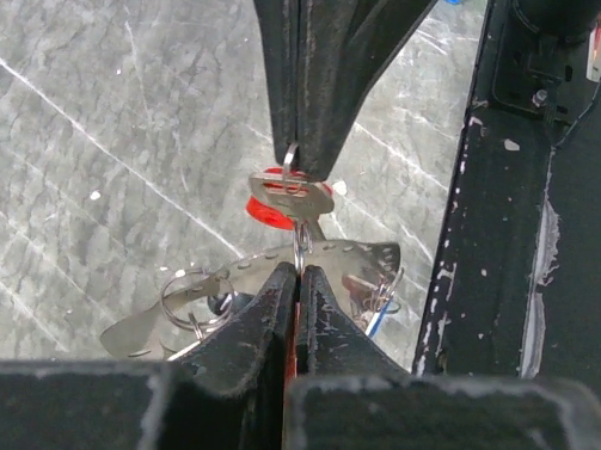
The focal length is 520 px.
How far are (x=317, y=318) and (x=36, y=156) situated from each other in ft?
1.021

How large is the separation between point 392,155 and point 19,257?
0.818ft

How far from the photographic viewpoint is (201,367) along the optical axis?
0.255 ft

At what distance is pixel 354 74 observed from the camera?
0.127 metres

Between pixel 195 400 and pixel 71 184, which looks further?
pixel 71 184

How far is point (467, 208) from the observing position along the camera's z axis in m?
0.346

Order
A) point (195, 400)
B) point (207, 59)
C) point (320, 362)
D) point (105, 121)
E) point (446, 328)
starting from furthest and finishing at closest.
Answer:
point (207, 59), point (105, 121), point (446, 328), point (320, 362), point (195, 400)

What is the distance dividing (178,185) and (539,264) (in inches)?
9.58

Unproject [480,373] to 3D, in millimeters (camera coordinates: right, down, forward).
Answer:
(108, 89, 306)

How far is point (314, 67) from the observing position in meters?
0.117

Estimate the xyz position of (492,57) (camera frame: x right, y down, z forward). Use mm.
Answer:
(150, -130, 392)

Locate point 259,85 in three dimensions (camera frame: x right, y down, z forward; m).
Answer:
(-0.029, -0.102, 0.377)

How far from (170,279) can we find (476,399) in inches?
11.95

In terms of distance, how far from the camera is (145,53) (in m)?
0.383

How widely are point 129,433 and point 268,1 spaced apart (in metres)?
0.103

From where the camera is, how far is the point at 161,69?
378 millimetres

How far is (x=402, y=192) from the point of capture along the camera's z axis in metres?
0.350

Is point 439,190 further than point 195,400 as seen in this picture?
Yes

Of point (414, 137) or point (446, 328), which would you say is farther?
point (414, 137)

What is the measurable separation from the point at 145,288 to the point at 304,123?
22.3 cm

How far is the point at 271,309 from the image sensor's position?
10.6 centimetres

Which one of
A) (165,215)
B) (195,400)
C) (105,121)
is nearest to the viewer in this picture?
(195,400)

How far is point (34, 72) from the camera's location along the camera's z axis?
0.372m
